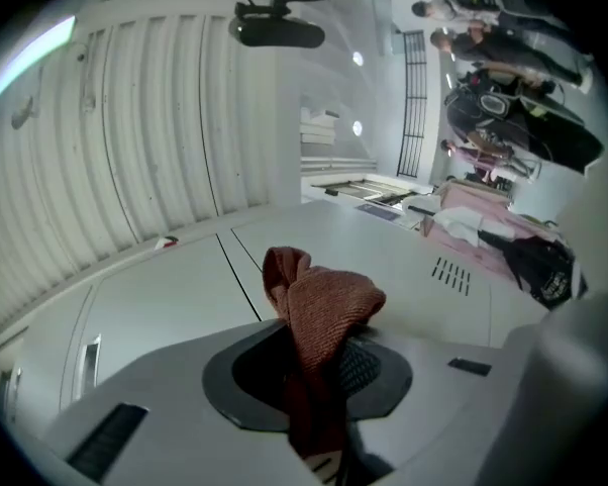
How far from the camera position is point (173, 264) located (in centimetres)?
18.7

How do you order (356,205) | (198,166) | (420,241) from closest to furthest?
(420,241) → (198,166) → (356,205)

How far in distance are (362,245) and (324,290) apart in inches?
6.56

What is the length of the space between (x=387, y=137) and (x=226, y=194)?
5.435 meters

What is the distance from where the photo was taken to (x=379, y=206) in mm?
1683

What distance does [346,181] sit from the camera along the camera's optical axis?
4301mm

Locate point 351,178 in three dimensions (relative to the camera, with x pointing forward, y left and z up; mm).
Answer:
(4367, -1471, 1984)

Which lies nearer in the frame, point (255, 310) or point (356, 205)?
point (255, 310)

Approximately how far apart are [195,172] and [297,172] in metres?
0.810

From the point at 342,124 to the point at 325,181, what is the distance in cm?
195.9

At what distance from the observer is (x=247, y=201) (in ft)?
4.318

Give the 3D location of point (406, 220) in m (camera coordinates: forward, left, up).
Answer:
(1.341, -1.013, 0.222)

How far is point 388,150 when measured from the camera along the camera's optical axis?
4.303 m

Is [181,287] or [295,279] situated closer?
[295,279]

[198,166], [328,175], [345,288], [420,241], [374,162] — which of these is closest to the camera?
[345,288]

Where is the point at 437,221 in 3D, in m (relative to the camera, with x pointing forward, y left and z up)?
(0.703, -0.760, 0.123)

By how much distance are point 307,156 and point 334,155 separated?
0.974m

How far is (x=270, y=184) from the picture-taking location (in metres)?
1.278

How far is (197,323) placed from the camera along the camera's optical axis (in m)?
0.116

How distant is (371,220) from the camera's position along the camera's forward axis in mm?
315

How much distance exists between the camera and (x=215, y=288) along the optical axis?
0.156 meters

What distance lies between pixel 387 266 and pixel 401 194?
13.494 ft
